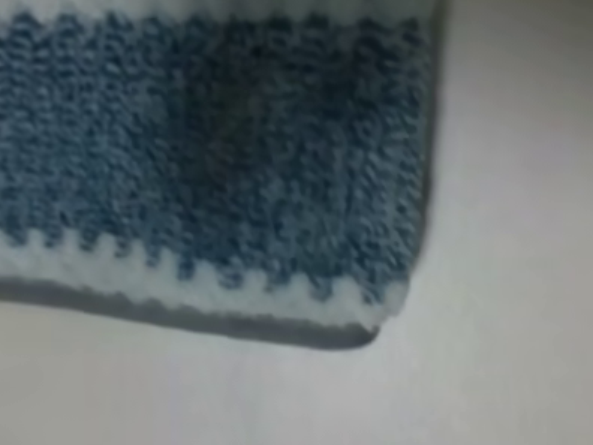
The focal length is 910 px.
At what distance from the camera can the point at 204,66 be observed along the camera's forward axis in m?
0.172

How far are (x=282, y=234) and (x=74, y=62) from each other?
0.053 metres

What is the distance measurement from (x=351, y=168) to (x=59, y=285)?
6.9 centimetres

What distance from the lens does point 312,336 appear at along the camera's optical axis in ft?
0.611

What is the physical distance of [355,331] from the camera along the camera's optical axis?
0.182 meters

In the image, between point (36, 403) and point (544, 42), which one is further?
point (36, 403)

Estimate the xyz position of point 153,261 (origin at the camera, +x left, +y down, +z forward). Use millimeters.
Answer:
(29, 8, 184)

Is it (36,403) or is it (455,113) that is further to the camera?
(36,403)

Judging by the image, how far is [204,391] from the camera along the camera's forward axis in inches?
7.61

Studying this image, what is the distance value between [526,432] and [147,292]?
0.080m

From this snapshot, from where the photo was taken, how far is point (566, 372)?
0.570 ft

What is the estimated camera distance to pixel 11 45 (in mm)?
179

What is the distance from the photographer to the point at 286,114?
0.171 metres

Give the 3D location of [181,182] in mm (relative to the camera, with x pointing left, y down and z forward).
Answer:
(23, -8, 180)

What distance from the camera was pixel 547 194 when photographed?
16.3 centimetres

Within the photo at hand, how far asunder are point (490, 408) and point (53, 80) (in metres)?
0.108

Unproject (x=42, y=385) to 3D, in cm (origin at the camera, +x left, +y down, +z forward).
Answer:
(5.6, 3.6, 20.1)

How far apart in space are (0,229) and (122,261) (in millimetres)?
28

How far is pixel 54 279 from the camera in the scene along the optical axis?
19.3cm

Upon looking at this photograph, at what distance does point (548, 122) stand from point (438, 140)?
0.020 meters
